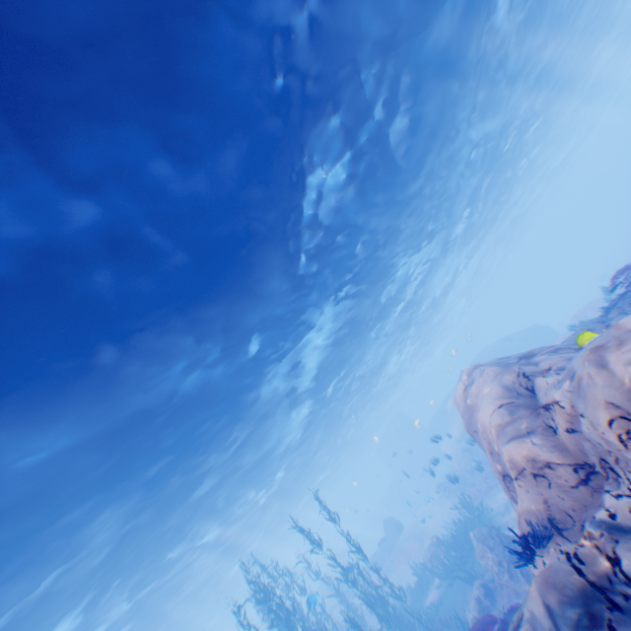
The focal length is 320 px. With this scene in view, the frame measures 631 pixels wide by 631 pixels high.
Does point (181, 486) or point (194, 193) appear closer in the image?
point (194, 193)

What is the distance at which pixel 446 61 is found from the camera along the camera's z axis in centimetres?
1248

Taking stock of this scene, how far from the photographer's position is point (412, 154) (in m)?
14.4

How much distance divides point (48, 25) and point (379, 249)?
14.6 m

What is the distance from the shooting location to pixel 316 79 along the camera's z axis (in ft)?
28.4

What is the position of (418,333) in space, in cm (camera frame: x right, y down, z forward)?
(1222, 216, 3741)

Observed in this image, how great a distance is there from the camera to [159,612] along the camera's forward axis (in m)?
23.5

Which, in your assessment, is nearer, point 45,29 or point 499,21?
point 45,29

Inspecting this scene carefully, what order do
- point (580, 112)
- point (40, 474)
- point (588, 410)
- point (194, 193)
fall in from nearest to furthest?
point (588, 410) → point (194, 193) → point (40, 474) → point (580, 112)

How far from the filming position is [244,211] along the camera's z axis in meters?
9.27

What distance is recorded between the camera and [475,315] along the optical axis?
7531 cm

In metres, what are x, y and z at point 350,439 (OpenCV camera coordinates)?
(4.71, 16.66, 42.47)

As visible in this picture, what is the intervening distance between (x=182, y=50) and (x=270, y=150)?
303 cm

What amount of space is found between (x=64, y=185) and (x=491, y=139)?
23653 mm

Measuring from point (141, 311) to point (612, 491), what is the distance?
986cm

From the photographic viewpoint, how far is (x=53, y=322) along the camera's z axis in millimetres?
7109

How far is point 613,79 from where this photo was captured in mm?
40250

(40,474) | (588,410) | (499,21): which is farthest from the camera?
(499,21)

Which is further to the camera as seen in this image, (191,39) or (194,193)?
(194,193)

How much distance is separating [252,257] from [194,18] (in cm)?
590

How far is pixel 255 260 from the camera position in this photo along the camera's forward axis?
10750 millimetres

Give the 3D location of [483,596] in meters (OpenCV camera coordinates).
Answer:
(6.41, 10.74, 12.04)

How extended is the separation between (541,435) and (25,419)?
11.4 m
